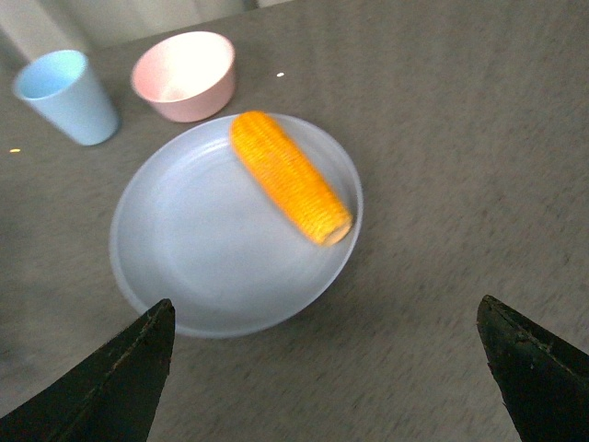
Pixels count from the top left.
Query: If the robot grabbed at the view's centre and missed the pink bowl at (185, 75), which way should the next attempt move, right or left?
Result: left
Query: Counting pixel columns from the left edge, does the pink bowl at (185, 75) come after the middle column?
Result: no
